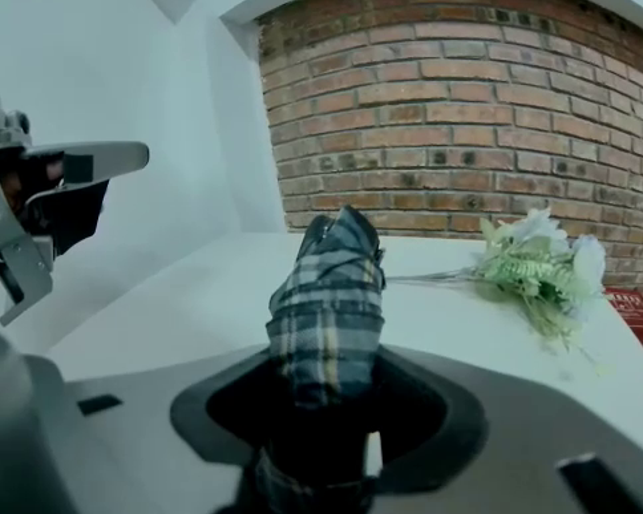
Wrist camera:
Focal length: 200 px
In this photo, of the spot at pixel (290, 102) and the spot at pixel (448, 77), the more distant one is the spot at pixel (290, 102).
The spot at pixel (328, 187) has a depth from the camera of 60.8 centimetres.
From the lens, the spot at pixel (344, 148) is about 53.2 centimetres away.
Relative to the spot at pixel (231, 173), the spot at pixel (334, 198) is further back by 11.5 centimetres.
